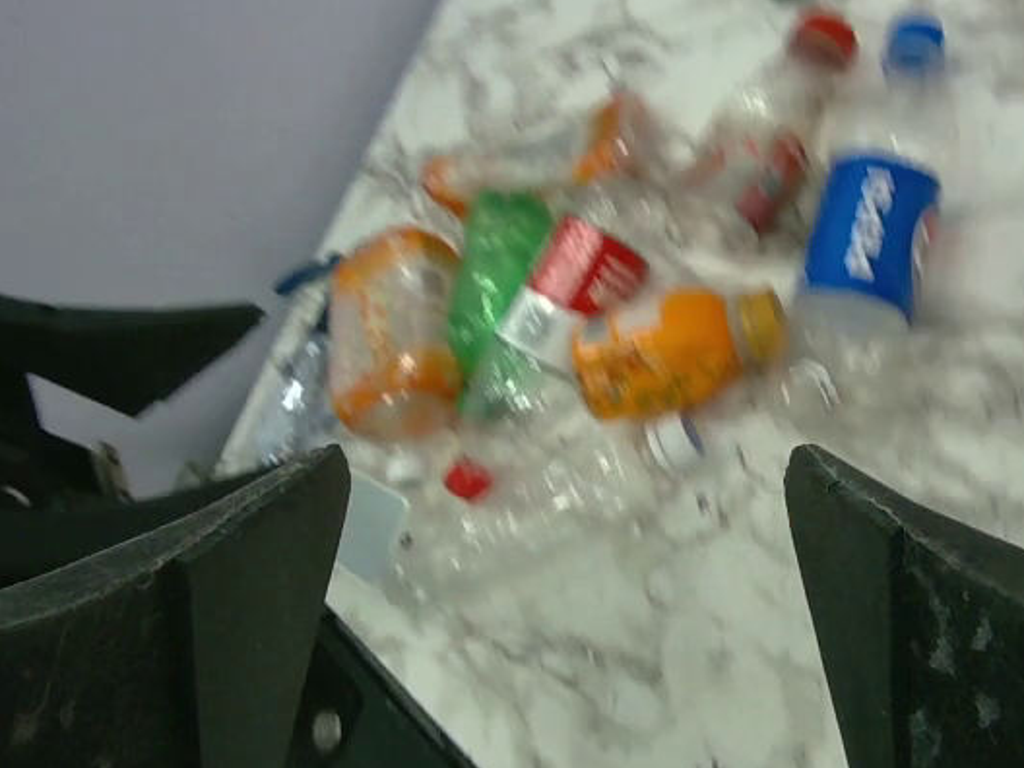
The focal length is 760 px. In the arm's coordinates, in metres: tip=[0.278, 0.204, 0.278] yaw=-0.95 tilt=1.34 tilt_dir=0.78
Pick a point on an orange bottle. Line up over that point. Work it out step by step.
Orange bottle: pixel (654, 357)
Going straight down, the gripper lands at: (921, 596)
Gap right in the picture ≈ -0.100 m
Gap up in the picture ≈ 0.127 m
Picture right, in the arm's axes = (cos(yaw), sin(yaw)) = (cos(-0.95), sin(-0.95)) = (0.582, -0.813)
Picture up, in the arm's axes = (-sin(yaw), cos(yaw)) = (0.813, 0.582)
Move = gap right × picture right + gap up × picture up = -0.100 × (0.582, -0.813) + 0.127 × (0.813, 0.582) = (0.045, 0.155) m
Target = tip + move = (0.278, 0.204) + (0.045, 0.155) = (0.323, 0.359) m
Length of the move = √(0.045² + 0.155²) = 0.161 m
Lined up to begin with (within 0.02 m)? 0.161 ≥ 0.02, so no
